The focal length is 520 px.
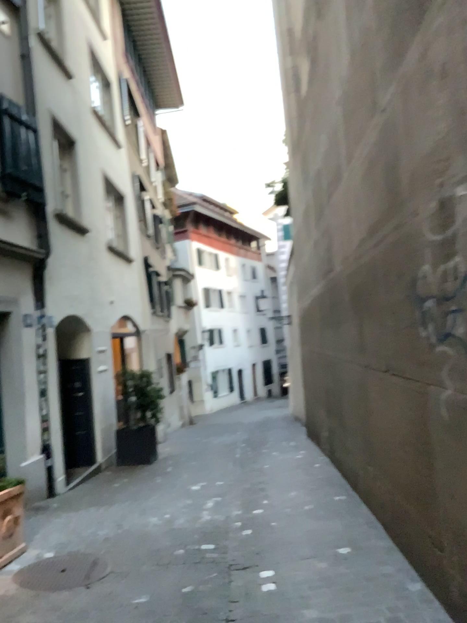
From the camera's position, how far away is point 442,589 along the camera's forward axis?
2723mm

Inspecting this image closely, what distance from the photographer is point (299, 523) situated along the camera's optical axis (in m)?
4.47

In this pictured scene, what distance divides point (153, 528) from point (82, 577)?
1087 millimetres

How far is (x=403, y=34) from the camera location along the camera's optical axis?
2729 mm

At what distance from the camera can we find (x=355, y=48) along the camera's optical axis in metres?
3.95

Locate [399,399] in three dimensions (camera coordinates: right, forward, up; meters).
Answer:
(1.06, 3.34, -0.60)

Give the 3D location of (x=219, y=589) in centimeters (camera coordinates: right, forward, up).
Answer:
(-9, 331, -180)

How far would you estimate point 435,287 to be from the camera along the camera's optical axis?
248cm

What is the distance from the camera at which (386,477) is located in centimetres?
381

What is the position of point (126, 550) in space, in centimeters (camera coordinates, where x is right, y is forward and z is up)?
(-85, 419, -197)

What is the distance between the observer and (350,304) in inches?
189

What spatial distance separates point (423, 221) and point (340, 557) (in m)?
2.41

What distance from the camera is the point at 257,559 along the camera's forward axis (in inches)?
147

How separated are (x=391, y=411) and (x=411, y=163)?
1687mm

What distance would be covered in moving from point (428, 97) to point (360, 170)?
1642 mm

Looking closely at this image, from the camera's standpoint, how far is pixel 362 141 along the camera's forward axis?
154 inches
